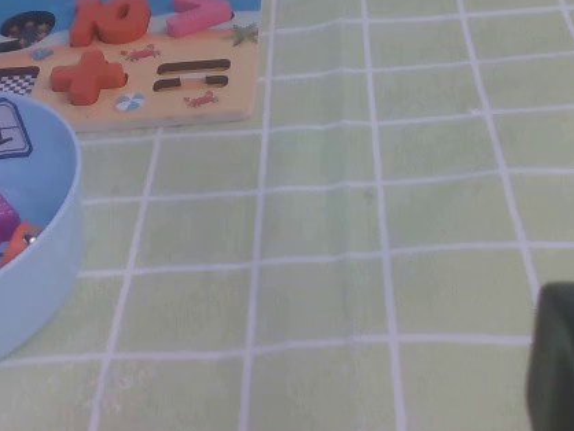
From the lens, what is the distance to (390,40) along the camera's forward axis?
40.4cm

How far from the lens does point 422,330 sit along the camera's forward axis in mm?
276

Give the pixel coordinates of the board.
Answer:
(232, 92)

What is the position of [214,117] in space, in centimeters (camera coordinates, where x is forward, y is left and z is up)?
(37.2, 3.3, 4.4)

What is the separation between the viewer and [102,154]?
1.191ft

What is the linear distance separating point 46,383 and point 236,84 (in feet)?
0.562

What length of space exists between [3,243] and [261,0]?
0.201 metres

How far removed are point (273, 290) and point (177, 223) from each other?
2.14 inches

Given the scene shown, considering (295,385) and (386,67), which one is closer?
(295,385)

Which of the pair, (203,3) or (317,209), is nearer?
(317,209)

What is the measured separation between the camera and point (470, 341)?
10.67 inches

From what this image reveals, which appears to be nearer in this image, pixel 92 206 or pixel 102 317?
pixel 102 317

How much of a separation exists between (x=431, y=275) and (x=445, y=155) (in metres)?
0.065

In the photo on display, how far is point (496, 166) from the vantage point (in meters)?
0.330

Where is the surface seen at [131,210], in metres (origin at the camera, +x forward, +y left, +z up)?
(0.334, 0.063, 0.002)

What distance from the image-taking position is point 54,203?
0.324 metres

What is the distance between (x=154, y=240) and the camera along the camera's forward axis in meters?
0.320

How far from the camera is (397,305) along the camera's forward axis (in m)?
0.285
